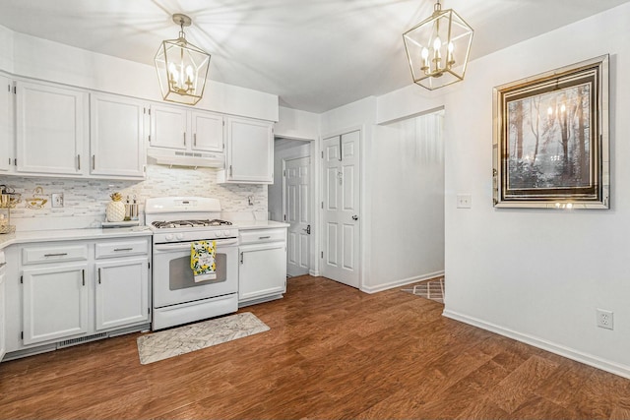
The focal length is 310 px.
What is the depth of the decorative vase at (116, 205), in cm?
307.4
